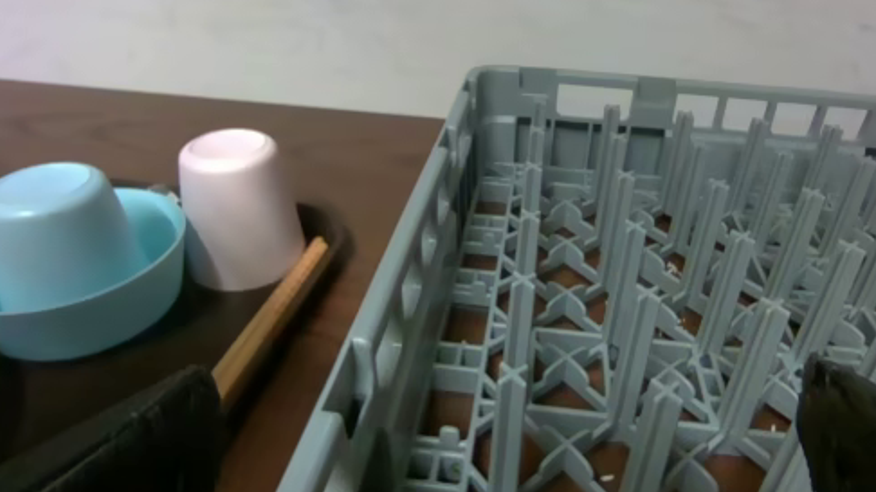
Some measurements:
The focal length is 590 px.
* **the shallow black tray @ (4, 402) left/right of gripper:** left
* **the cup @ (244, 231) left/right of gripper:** left
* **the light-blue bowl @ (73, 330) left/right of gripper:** left
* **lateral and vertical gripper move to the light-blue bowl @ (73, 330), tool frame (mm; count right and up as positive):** (-213, -108)
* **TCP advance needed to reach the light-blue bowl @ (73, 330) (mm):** 163
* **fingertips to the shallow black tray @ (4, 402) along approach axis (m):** 0.143
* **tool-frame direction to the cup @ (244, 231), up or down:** down
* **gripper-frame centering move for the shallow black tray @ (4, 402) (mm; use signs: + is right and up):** (-242, -137)
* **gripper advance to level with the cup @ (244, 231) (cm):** 23.3
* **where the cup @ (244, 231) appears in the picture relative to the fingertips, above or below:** above
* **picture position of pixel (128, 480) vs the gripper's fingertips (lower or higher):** lower
